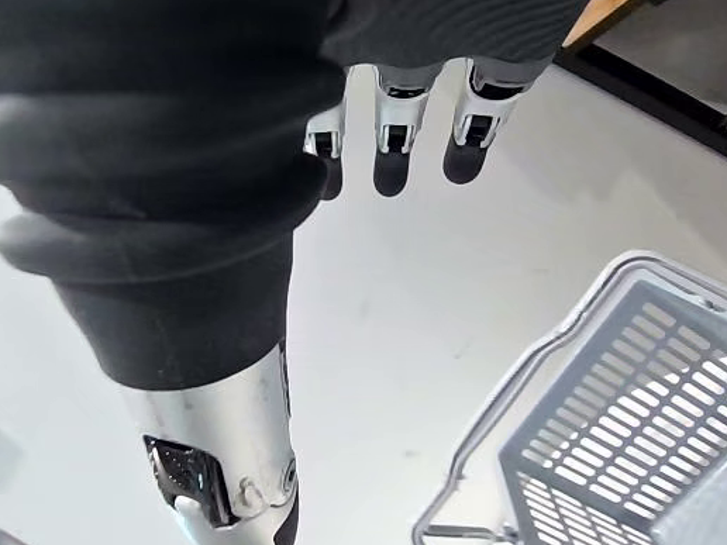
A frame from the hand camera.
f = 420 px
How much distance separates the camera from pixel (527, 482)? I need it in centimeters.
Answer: 49.3 cm
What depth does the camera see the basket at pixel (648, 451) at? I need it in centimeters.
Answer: 47.1 cm
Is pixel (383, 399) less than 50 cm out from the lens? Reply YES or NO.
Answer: NO
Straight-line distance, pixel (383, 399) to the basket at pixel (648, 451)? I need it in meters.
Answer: 0.386 m
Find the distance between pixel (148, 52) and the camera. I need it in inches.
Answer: 1.6 in
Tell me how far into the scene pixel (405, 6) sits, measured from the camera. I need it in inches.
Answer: 2.5 in
